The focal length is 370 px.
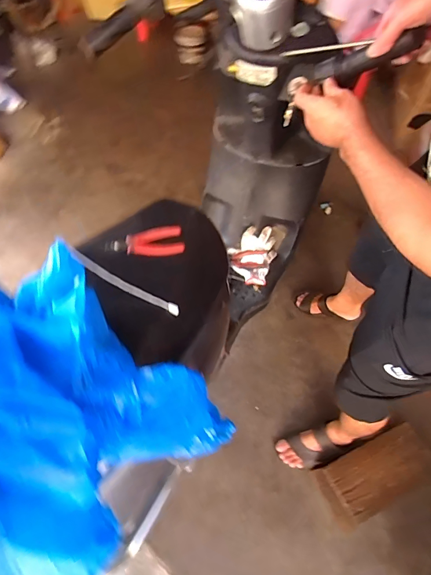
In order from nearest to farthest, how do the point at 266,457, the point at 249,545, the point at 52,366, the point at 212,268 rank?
1. the point at 52,366
2. the point at 212,268
3. the point at 249,545
4. the point at 266,457

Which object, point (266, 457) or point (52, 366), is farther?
point (266, 457)

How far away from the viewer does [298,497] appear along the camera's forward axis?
108.3cm

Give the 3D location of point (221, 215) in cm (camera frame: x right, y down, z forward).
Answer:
(2.2, -25.7, 130.0)

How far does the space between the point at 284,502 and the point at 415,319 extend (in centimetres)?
79.2

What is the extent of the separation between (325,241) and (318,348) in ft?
1.89

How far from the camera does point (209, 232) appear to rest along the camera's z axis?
726mm

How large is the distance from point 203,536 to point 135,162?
174.3 cm

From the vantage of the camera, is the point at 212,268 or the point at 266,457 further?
the point at 266,457

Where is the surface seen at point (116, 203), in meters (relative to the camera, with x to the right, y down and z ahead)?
(-0.498, -0.422, 1.839)

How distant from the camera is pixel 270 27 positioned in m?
0.72

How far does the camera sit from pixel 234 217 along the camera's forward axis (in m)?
1.18

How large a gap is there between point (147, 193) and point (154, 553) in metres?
1.52

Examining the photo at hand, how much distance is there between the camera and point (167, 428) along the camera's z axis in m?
0.45

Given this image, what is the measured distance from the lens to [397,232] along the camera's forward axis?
0.41 metres

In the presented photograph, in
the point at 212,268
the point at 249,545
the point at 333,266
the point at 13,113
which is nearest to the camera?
the point at 212,268

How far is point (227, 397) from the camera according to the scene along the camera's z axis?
1269 millimetres

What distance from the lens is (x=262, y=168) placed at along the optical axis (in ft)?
3.57

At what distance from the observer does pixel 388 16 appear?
51.6cm

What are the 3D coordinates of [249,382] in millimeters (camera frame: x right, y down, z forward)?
(121, 341, 1308)

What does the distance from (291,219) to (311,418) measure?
65.9cm

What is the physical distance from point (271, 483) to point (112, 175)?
5.337ft

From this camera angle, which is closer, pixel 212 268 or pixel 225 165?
pixel 212 268
